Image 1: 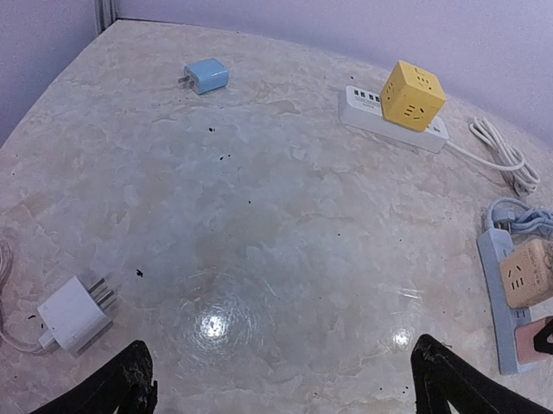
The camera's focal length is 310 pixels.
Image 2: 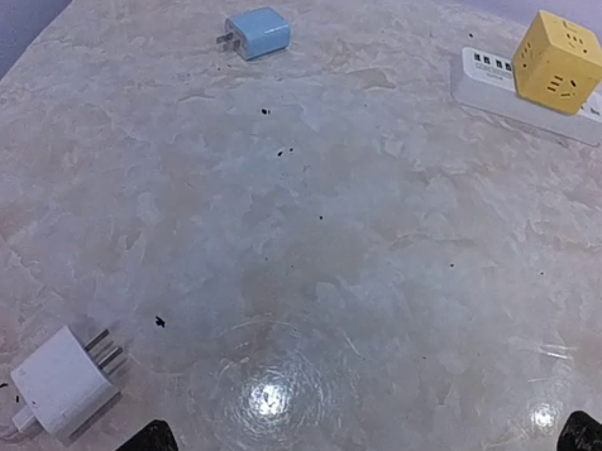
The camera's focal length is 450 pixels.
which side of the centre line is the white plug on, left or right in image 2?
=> left
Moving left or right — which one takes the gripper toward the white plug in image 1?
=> left
